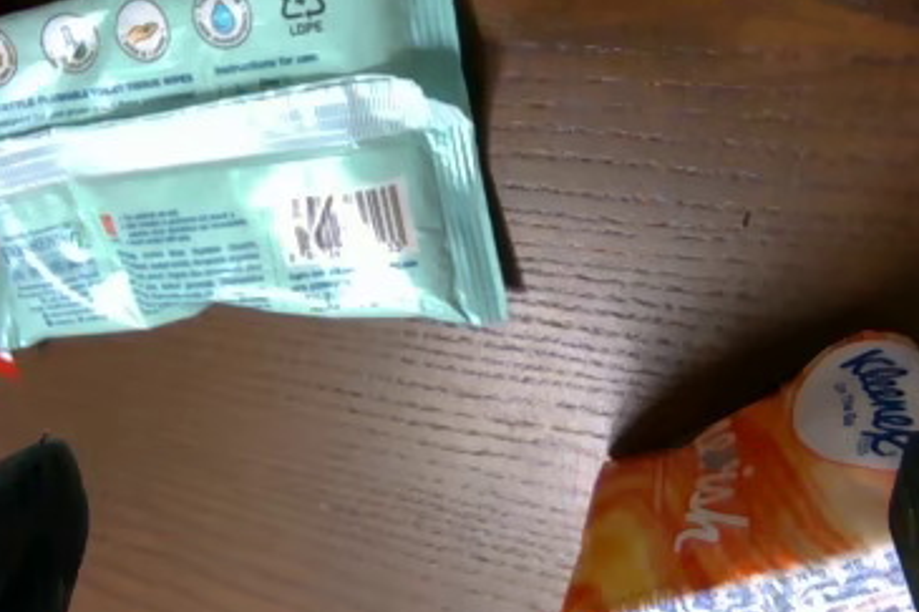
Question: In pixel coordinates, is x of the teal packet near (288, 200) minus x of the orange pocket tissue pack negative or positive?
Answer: negative

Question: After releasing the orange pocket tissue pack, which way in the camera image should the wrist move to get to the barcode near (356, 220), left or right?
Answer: left

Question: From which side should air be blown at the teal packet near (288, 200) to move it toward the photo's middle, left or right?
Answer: left

